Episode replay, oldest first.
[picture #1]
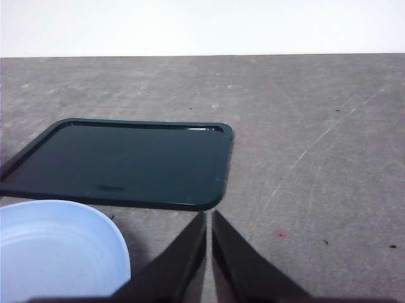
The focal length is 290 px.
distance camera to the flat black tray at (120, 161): 13.6 inches.
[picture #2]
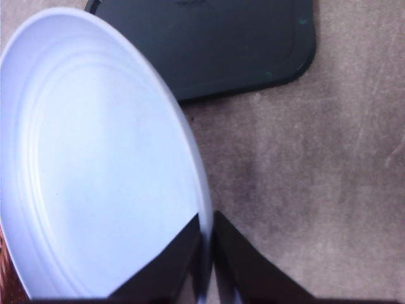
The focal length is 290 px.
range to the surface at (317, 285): 6.8 inches.
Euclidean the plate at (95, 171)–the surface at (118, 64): 2.8 inches.
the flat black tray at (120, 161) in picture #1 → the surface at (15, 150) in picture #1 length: 6.2 inches.
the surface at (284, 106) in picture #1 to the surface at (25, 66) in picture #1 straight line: 25.2 inches.
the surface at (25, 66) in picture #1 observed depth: 27.9 inches.
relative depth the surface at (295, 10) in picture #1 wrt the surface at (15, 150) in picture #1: 9.4 inches.
